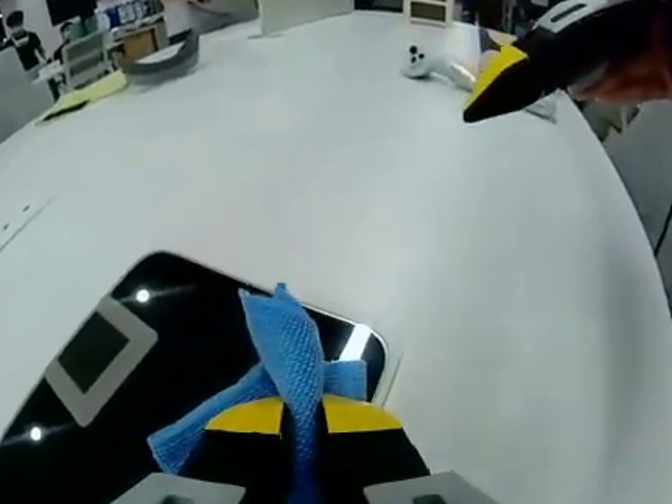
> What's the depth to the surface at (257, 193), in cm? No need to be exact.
approx. 23 centimetres
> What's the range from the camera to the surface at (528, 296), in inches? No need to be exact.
approx. 7 inches
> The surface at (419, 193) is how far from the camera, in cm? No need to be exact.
approx. 23 centimetres
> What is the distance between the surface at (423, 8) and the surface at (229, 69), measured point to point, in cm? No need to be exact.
approx. 86 centimetres
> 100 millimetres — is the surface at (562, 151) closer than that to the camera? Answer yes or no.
no
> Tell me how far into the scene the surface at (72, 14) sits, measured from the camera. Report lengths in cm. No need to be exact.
approx. 198 centimetres
